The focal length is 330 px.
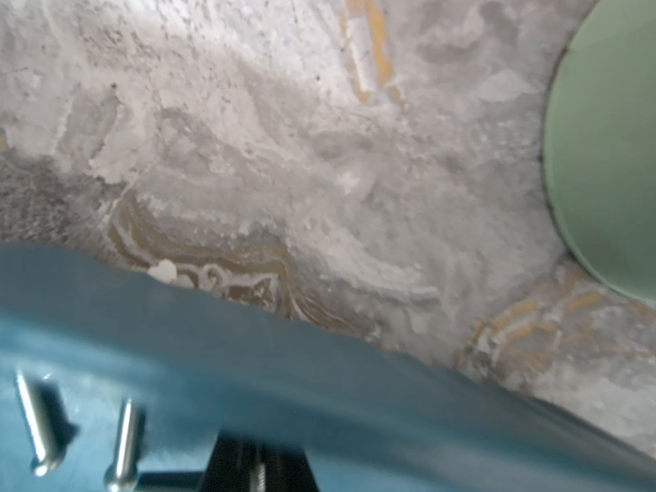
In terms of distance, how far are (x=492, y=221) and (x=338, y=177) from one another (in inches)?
2.08

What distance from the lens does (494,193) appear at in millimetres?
118

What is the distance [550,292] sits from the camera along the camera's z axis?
130mm

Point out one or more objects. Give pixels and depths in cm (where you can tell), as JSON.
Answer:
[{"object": "cup", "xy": [651, 144], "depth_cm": 10.7}, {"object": "storage box", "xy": [164, 328]}, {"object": "pinched screw", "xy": [256, 484]}]

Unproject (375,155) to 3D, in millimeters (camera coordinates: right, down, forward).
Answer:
(13, -26, 105)

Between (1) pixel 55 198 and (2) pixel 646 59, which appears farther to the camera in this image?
(2) pixel 646 59

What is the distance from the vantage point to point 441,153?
0.11 m

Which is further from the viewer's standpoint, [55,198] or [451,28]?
[451,28]

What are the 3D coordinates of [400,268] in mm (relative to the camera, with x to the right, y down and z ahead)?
(21, 7, 113)

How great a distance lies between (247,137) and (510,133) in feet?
0.27

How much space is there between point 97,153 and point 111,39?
1.15 inches

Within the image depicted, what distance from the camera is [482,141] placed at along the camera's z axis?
4.50 inches

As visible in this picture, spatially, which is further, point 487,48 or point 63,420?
point 487,48

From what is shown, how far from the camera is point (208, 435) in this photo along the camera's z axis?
0.10 m

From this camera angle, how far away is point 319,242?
104 mm

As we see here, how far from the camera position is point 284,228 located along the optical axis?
0.329ft

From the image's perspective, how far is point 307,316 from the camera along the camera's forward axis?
0.349ft

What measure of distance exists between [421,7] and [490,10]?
0.02 metres
